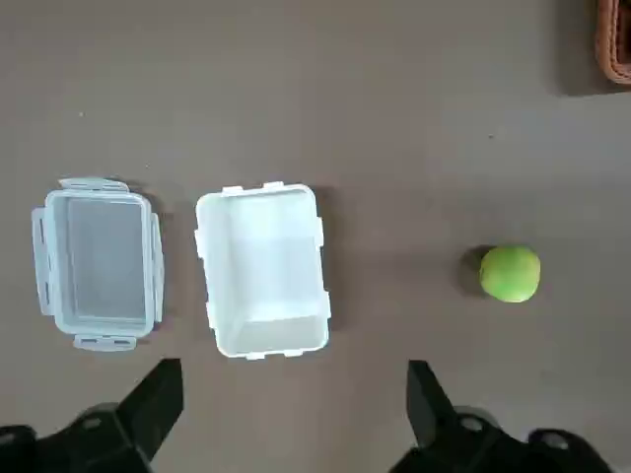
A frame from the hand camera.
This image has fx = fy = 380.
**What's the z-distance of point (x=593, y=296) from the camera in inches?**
Seen from the camera, point (x=593, y=296) lies at a depth of 23.5 in.

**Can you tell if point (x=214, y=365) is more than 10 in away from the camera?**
Yes.

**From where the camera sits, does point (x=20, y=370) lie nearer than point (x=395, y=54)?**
No.

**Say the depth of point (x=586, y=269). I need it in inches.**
The range from the camera to point (x=586, y=269) is 23.2 in.

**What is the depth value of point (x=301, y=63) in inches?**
Looking through the camera, point (x=301, y=63) is about 21.4 in away.

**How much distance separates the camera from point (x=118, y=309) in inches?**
The distance between the lens and point (x=118, y=309) is 24.0 in.

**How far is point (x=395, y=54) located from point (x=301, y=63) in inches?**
Between point (x=395, y=54) and point (x=301, y=63), the distance is 5.3 in.

